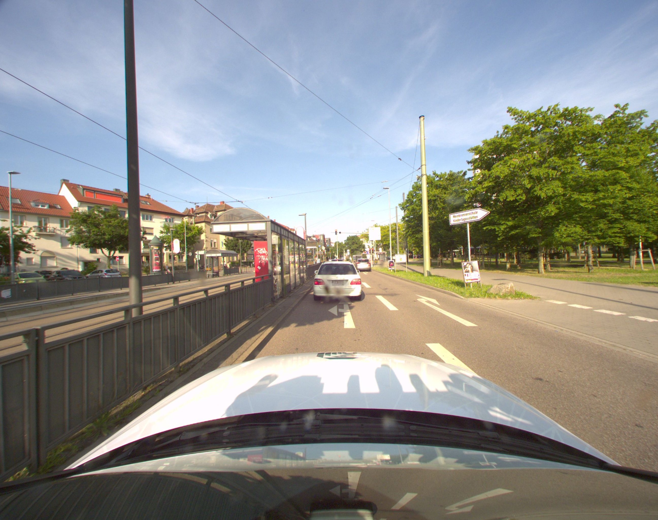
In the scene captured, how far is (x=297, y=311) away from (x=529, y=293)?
27.0ft

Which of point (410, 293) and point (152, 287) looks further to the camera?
point (152, 287)

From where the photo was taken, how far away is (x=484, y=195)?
51.0ft

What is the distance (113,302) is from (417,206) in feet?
101

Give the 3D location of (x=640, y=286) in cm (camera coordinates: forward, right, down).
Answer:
(853, 1063, 97)

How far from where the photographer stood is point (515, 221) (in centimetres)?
1485

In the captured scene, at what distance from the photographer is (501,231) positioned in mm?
15120

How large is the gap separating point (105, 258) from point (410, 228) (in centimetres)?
4540

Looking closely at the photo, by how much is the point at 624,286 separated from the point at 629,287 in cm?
39

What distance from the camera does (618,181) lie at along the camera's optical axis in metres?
13.3

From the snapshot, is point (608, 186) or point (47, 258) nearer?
point (608, 186)

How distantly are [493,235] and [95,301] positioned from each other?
25.7m

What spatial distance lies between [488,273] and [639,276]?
6.44m

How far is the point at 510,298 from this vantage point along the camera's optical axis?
8.31 meters

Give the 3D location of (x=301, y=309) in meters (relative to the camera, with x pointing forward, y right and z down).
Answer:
(7.68, -0.99, 1.56)

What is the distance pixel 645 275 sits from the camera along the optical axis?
11639mm

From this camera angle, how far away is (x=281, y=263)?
29.4 feet

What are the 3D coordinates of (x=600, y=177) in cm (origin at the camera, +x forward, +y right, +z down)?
(1202, 1305, -389)

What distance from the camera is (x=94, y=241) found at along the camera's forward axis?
35102 mm

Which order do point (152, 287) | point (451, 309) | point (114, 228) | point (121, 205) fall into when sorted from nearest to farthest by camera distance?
point (451, 309), point (152, 287), point (114, 228), point (121, 205)

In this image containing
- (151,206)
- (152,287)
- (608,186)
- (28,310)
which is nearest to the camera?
(28,310)

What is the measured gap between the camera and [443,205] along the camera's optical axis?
27194 mm

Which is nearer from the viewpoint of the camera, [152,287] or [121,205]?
[152,287]
